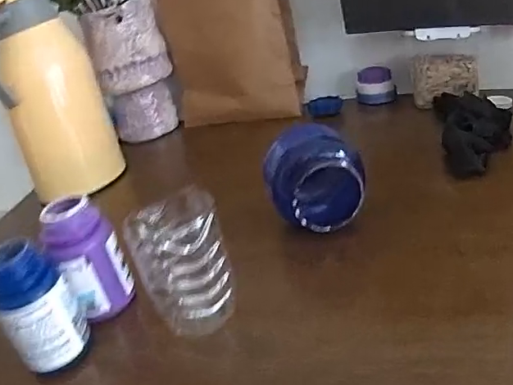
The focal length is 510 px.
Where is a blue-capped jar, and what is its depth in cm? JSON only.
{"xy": [313, 169], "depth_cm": 41.5}
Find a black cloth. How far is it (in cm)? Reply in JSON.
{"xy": [477, 129], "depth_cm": 51.7}
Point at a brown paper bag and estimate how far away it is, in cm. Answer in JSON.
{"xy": [222, 14], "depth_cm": 70.0}
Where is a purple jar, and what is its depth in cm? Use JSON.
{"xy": [80, 243], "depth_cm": 37.8}
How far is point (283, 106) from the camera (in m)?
0.76
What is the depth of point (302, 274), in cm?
41.6
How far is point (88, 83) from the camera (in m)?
0.63
